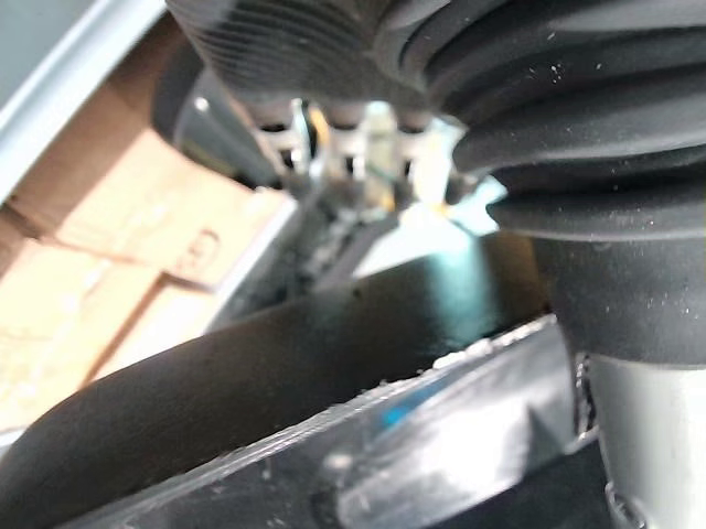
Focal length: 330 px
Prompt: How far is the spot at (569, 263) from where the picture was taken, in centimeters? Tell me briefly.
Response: The camera sees the spot at (569, 263) at a depth of 7 centimetres.

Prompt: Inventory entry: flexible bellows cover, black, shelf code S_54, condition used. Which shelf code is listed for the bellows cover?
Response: S_54

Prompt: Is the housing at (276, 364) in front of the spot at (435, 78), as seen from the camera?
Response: No.

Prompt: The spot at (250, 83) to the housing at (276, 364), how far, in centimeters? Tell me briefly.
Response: Between the spot at (250, 83) and the housing at (276, 364), the distance is 8 centimetres.

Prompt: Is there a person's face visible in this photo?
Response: No, there is no face in view.

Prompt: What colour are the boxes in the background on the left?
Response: Light brown

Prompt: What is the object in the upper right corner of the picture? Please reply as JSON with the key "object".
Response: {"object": "black ribbed rubber-like sleeve"}

